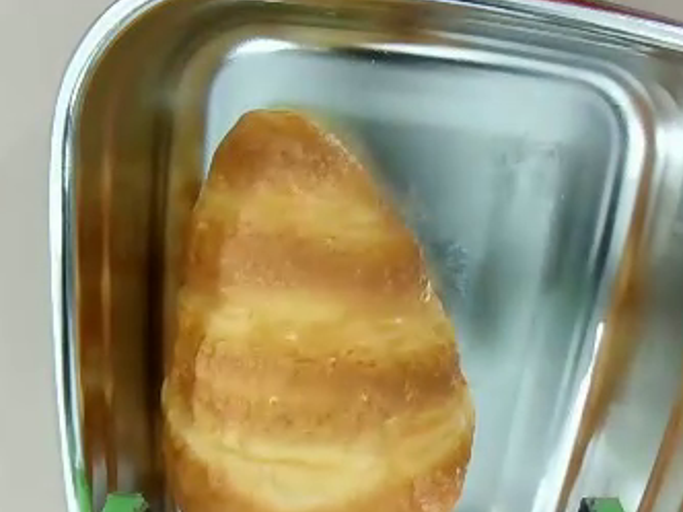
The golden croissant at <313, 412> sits 13.8 centimeters from the camera.
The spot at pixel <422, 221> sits 16.9 centimeters from the camera.
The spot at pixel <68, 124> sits 10.8 centimeters from the camera.
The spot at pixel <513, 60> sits 15.4 centimeters from the camera.
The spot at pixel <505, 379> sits 18.1 centimeters from the camera.
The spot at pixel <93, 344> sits 13.5 centimeters from the camera.
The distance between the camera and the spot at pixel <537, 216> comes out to 16.8 centimeters.
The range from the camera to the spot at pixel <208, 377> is 14.0 centimeters.
